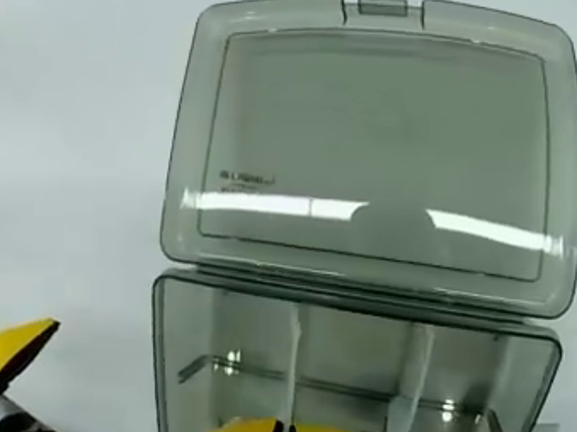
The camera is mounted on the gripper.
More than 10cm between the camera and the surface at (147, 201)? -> Yep.
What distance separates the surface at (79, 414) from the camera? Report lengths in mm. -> 224mm.
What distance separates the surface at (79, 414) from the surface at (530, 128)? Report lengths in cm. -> 34.5cm.
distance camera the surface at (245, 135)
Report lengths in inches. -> 5.7in.
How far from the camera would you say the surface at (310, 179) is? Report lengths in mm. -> 138mm.
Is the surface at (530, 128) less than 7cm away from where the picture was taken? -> Nope.
